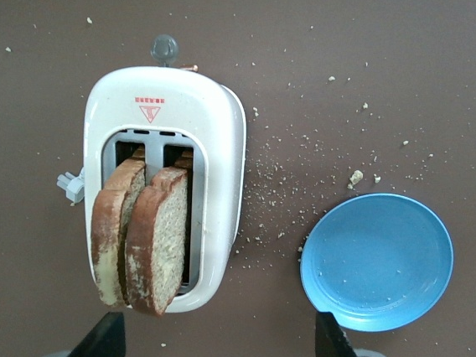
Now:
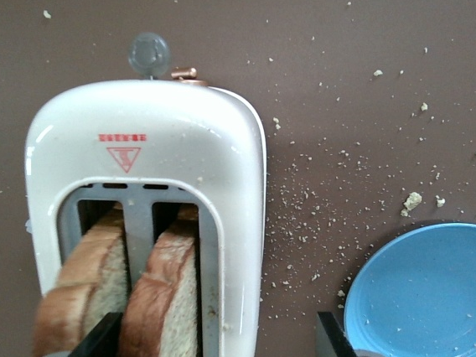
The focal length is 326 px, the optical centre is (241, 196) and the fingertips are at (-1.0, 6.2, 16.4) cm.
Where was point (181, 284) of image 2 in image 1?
[172, 195]
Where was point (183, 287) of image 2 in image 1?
[174, 198]
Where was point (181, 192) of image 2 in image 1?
[183, 138]
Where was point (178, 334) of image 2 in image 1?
[168, 228]
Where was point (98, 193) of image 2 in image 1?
[130, 136]
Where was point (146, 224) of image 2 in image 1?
[159, 159]
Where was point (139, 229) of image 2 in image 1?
[154, 162]
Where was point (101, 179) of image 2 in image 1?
[133, 126]
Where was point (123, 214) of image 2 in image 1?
[145, 151]
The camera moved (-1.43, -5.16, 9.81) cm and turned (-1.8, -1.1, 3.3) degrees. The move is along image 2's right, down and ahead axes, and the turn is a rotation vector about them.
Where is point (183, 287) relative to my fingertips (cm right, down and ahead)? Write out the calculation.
In image 1: (174, 198)
Lens distortion: small
Without the rotation = (174, 198) rotated by (1.8, 1.1, -3.3) degrees = (180, 191)
Disparity in y = 191 - 287 = -96 px
Pixels from centre = 191 - 196 = -5 px
Depth = (focal length * move down - pixels from centre * move ahead) / disparity = (326 * (-5.16) - (-5) * 9.81) / (-96) = (-1682.16 - (-49.05)) / (-96) = -1633.11 / (-96) = 17.0 cm
Right of the camera = (x - centre x) * depth / focal length = (183 - 241) * 17.0 / 326 = -3.0 cm
Down from the camera = (y - centre y) * depth / focal length = (287 - 196) * 17.0 / 326 = 4.7 cm
Offset = (right, down, depth) - fingertips = (-3.0, 4.7, 17.0) - (-1.0, 6.2, 16.4) = (-2.0, -1.5, 0.6) cm
Between the fingers? maybe
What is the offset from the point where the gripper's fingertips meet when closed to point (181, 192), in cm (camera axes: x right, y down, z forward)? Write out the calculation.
In image 1: (183, 138)
Lens distortion: small
Without the rotation = (183, 138) rotated by (1.8, 1.1, -3.3) degrees = (186, 131)
Disparity in y = 131 - 192 = -61 px
Pixels from centre = 131 - 196 = -65 px
Depth = (focal length * move down - pixels from centre * move ahead) / disparity = (326 * (-5.16) - (-65) * 9.81) / (-61) = (-1682.16 - (-637.65)) / (-61) = -1044.51 / (-61) = 17.1 cm
Right of the camera = (x - centre x) * depth / focal length = (181 - 241) * 17.1 / 326 = -3.1 cm
Down from the camera = (y - centre y) * depth / focal length = (192 - 196) * 17.1 / 326 = -0.2 cm
Offset = (right, down, depth) - fingertips = (-3.1, -0.2, 17.1) - (-1.0, 6.2, 16.4) = (-2.1, -6.4, 0.7) cm
Between the fingers? no
